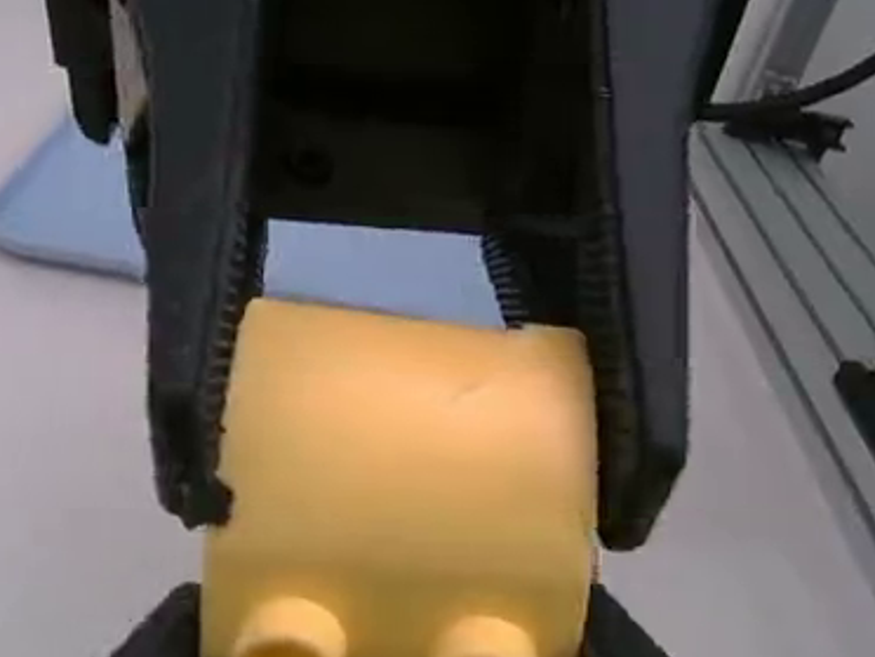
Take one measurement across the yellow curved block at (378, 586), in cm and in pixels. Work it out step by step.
Actual span ≈ 3.1 cm
Endpoints: (205, 569), (584, 607)
Span in the image = √((584 − 205)² + (607 − 569)²) = 381 px
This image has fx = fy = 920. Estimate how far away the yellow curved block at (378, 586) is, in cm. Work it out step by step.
Depth = focal length × actual span ÷ span in the image = 920 × 3.1 ÷ 381 = 7.5 cm
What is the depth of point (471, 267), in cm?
60.3
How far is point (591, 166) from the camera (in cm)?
8.5
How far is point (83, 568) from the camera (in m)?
0.36
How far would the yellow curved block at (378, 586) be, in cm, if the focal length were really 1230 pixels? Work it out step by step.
Depth = focal length × actual span ÷ span in the image = 1230 × 3.1 ÷ 381 = 10.0 cm
